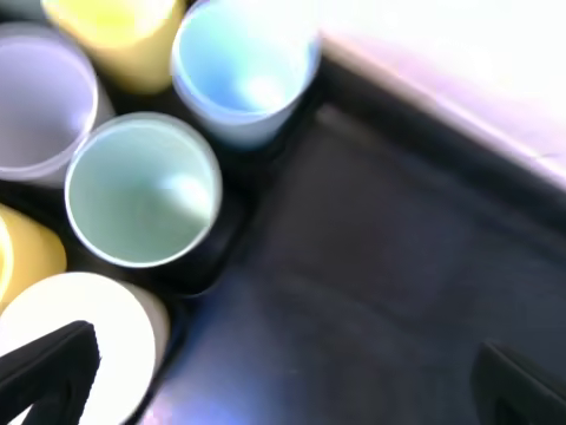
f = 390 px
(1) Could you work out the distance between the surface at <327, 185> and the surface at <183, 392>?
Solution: 17.3 centimetres
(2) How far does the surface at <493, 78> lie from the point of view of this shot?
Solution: 26.7 centimetres
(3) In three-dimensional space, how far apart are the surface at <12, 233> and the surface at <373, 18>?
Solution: 25.1 centimetres
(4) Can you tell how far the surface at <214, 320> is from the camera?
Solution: 26.3 centimetres
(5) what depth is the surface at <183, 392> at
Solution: 25.8 centimetres
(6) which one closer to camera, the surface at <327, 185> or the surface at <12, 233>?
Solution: The surface at <12, 233>
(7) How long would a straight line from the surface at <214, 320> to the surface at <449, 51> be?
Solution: 24.6 centimetres
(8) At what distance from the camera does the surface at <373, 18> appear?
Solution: 26.4 centimetres
